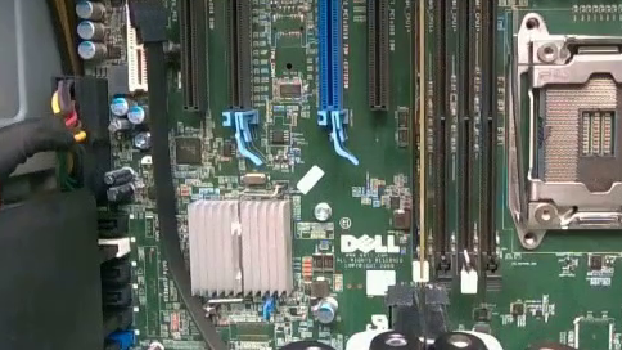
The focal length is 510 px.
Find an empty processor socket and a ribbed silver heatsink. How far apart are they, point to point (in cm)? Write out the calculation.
Empty processor socket: at (600, 129), depth ~ 22.0 cm
Ribbed silver heatsink: at (238, 247), depth ~ 22.3 cm
Gap in the image plane ~ 16.7 cm
Depth gap = 22.3 - 22.0 = 0.3 cm
Straight-line distance = sqrt(gap in the image plane**2 + depth gap**2) = sqrt(16.7**2 + 0.3**2) = 16.7 cm
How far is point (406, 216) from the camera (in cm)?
22.8
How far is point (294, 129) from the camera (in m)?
0.23
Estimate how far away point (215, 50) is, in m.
0.23
